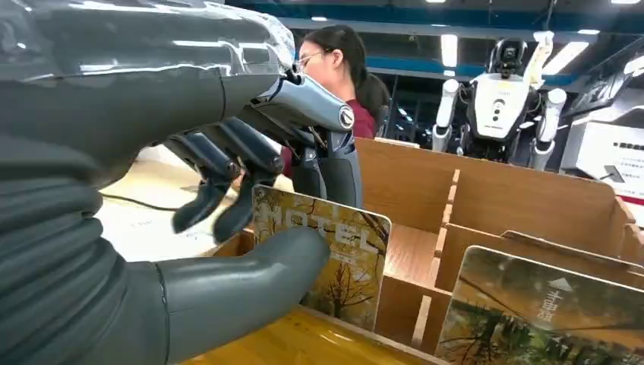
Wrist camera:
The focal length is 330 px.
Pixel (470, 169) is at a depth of 24.1 cm.
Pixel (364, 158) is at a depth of 26.9 cm.
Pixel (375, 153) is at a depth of 26.5 cm.
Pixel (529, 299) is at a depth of 10.3 cm.
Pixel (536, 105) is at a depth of 183.0 cm.
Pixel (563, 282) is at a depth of 9.7 cm.
